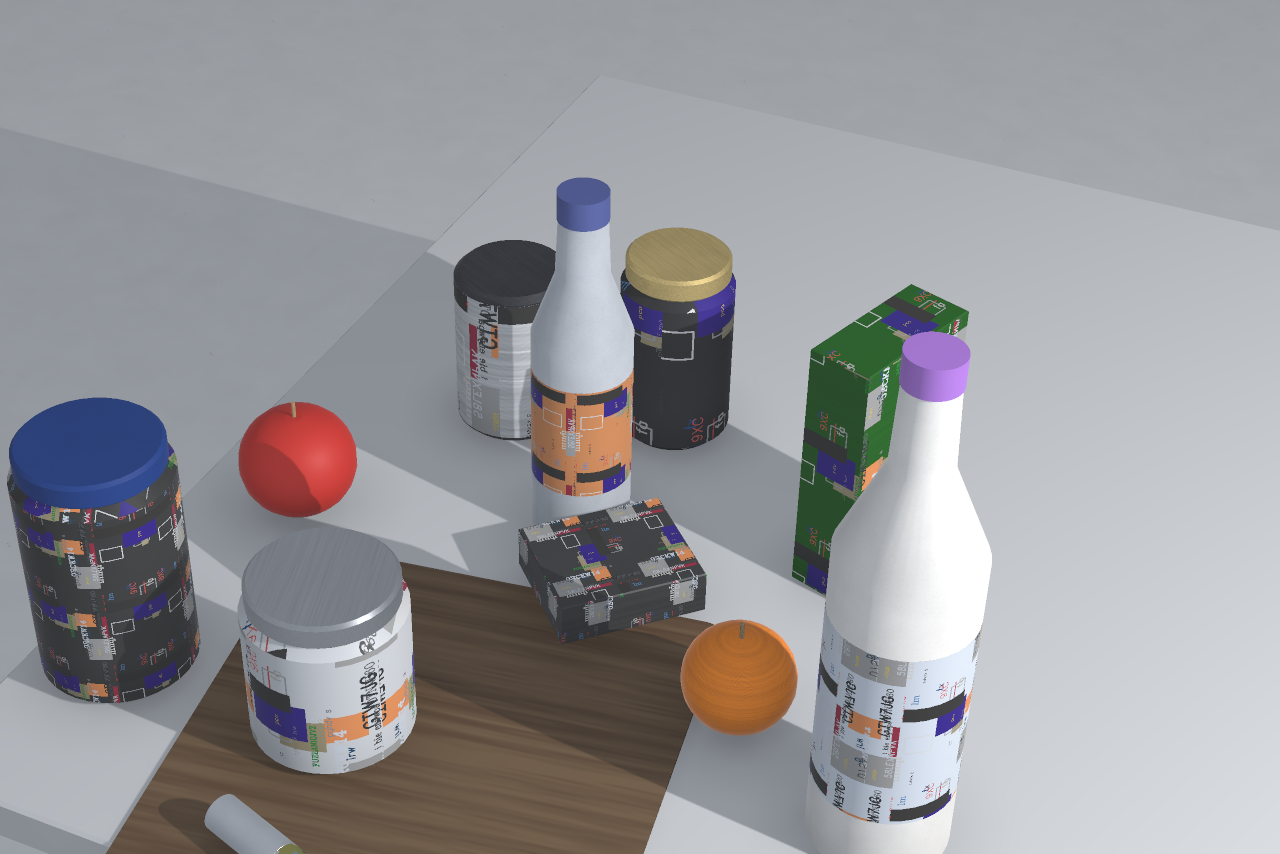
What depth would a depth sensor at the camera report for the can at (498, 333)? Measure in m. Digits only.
1.35
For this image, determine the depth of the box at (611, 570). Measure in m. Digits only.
1.26
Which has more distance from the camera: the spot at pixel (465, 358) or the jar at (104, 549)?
spot at pixel (465, 358)
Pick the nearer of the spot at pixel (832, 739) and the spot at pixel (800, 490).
spot at pixel (832, 739)
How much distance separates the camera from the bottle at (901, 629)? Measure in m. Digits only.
1.01
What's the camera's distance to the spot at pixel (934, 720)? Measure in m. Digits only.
1.05
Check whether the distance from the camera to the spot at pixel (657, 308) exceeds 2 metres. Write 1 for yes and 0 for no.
0
